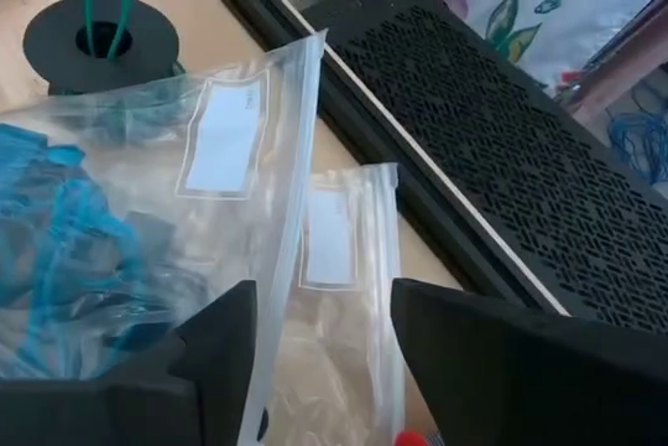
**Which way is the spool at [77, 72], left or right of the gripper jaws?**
left

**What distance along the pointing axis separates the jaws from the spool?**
9.3 cm

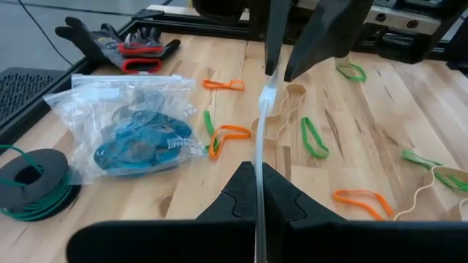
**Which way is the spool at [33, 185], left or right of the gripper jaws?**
left

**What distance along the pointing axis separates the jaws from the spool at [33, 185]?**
10.0 cm

